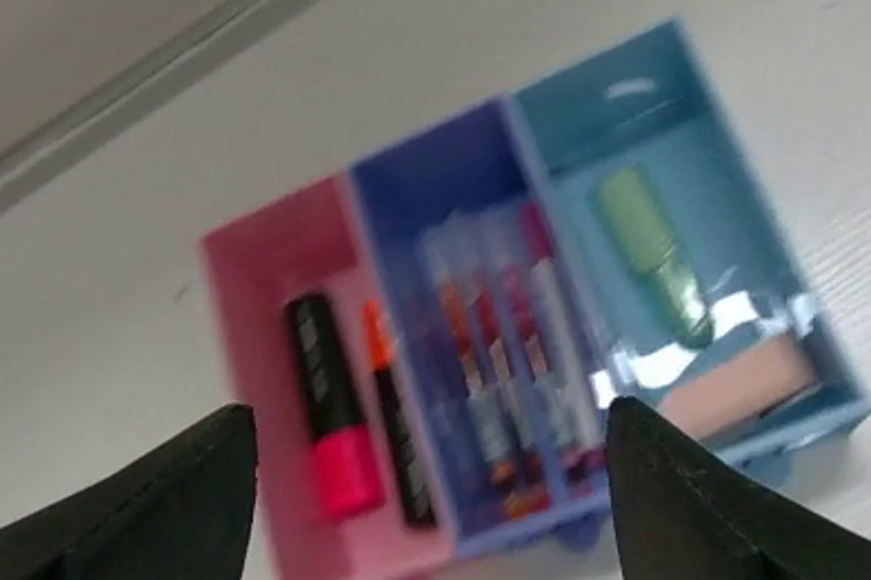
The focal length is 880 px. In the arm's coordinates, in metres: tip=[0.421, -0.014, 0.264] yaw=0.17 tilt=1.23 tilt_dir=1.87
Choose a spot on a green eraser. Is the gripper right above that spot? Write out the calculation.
Green eraser: at (647, 245)
Where the gripper would land: (638, 529)
Gap right in the picture ~ 0.014 m
Gap up in the picture ~ 0.116 m
Picture right, in the arm's axes = (cos(yaw), sin(yaw)) = (cos(0.17), sin(0.17)) = (0.986, 0.169)
Picture up, in the arm's axes = (-sin(yaw), cos(yaw)) = (-0.169, 0.986)
Move = gap right * picture right + gap up * picture up = 0.014 * (0.986, 0.169) + 0.116 * (-0.169, 0.986) = (-0.006, 0.117) m
Goal = tip + move = (0.421, -0.014) + (-0.006, 0.117) = (0.415, 0.103) m
Distance to move = sqrt((-0.006)**2 + 0.117**2) = 0.117 m
Lined up (within 0.02 m)? 0.117 >= 0.02, so no
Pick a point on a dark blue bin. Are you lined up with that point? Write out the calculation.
Dark blue bin: at (414, 167)
Where the gripper would land: (638, 529)
Gap right in the picture ~ -0.076 m
Gap up in the picture ~ 0.148 m
Picture right, in the arm's axes = (cos(yaw), sin(yaw)) = (cos(0.17), sin(0.17)) = (0.986, 0.169)
Picture up, in the arm's axes = (-sin(yaw), cos(yaw)) = (-0.169, 0.986)
Move = gap right * picture right + gap up * picture up = -0.076 * (0.986, 0.169) + 0.148 * (-0.169, 0.986) = (-0.100, 0.133) m
Goal = tip + move = (0.421, -0.014) + (-0.100, 0.133) = (0.321, 0.119) m
Distance to move = sqrt((-0.100)**2 + 0.133**2) = 0.166 m
Lined up (within 0.02 m)? 0.166 >= 0.02, so no
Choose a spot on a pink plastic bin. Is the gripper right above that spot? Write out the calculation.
Pink plastic bin: at (241, 274)
Where the gripper would land: (638, 529)
Gap right in the picture ~ -0.164 m
Gap up in the picture ~ 0.113 m
Picture right, in the arm's axes = (cos(yaw), sin(yaw)) = (cos(0.17), sin(0.17)) = (0.986, 0.169)
Picture up, in the arm's axes = (-sin(yaw), cos(yaw)) = (-0.169, 0.986)
Move = gap right * picture right + gap up * picture up = -0.164 * (0.986, 0.169) + 0.113 * (-0.169, 0.986) = (-0.181, 0.084) m
Goal = tip + move = (0.421, -0.014) + (-0.181, 0.084) = (0.240, 0.070) m
Distance to move = sqrt((-0.181)**2 + 0.084**2) = 0.200 m
Lined up (within 0.02 m)? 0.200 >= 0.02, so no
